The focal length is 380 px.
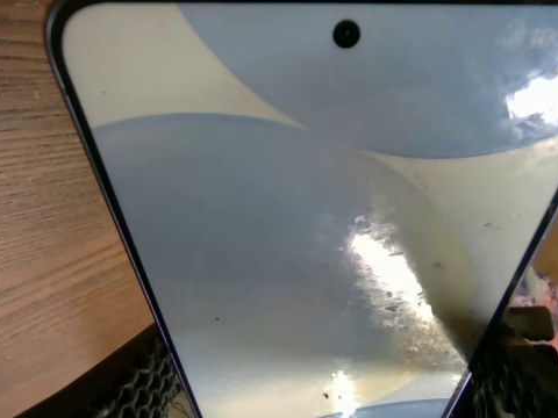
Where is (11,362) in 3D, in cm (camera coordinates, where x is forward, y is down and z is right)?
(25.7, 9.9, -17.2)

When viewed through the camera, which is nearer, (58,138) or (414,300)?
(414,300)

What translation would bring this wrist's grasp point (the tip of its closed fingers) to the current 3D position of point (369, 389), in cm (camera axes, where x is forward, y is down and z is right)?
(0.3, 1.4, 1.7)

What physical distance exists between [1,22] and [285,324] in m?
0.147

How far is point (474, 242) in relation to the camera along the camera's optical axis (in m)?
0.067

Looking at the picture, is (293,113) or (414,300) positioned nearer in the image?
(293,113)

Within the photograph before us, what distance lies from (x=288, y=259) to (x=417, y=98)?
0.122 ft

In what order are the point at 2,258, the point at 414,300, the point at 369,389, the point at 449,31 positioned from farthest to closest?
the point at 2,258
the point at 369,389
the point at 414,300
the point at 449,31

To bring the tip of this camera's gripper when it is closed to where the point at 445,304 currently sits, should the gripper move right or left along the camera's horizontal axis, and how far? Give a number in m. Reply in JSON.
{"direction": "right", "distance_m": 0.028}

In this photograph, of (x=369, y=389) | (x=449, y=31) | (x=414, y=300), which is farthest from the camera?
(x=369, y=389)

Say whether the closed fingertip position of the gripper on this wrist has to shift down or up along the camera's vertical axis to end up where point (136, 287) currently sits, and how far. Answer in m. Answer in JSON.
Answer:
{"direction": "down", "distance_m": 0.024}

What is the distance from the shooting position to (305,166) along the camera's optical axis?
0.202ft

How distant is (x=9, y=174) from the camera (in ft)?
0.584

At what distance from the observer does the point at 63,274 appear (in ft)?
0.774

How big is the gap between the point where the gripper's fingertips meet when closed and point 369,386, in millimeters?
21

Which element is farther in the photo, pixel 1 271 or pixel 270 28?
pixel 1 271

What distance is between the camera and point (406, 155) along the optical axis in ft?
0.193

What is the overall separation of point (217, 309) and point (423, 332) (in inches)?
1.82

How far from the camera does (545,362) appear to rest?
0.073m

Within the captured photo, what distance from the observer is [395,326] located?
83mm

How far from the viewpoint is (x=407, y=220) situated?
66mm

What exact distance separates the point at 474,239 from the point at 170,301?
62mm

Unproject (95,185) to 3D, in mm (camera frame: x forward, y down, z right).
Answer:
(210, -13, -97)

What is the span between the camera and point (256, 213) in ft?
0.220

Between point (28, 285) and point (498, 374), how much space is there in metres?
0.239

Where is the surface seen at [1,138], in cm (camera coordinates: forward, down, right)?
(16.6, -2.9, -11.5)

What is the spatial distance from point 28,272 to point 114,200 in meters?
0.191
